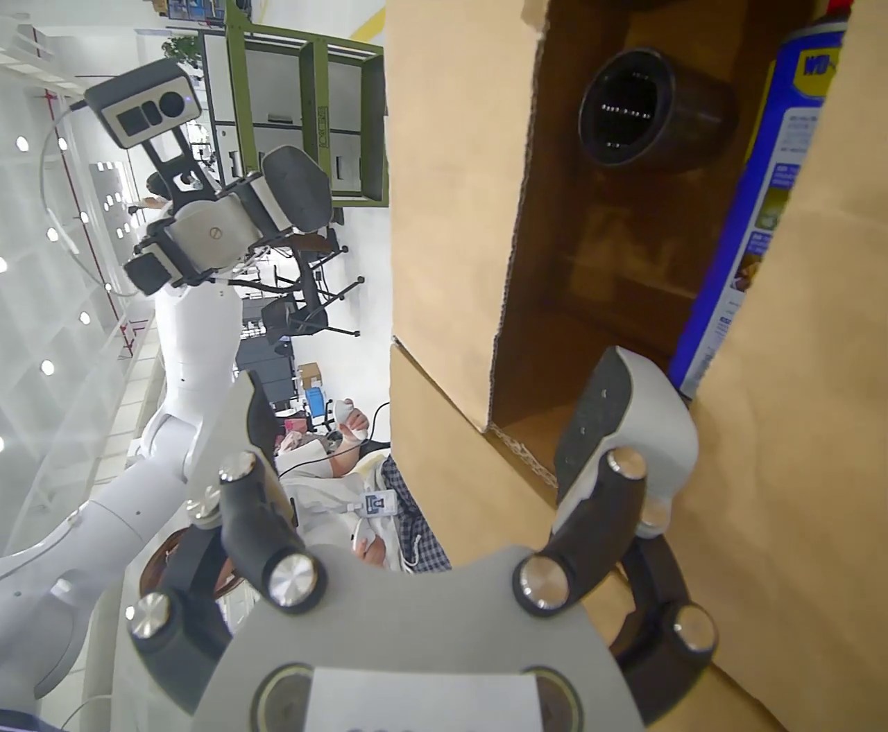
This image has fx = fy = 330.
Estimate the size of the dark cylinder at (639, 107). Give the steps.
Real size ≈ 7.6 cm
Endpoints: (581, 103), (737, 116)
Apparent size = √((737 - 581)² + (116 - 103)²) = 157 px
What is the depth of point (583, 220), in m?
0.252
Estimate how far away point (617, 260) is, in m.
0.236
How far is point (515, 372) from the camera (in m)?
0.202
